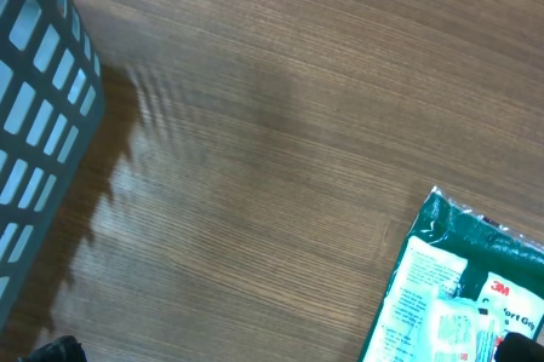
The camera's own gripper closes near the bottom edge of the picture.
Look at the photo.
lateral correction for the green glove package: right
depth of the green packet: 12.7 in
distance camera to the green glove package: 12.4 in
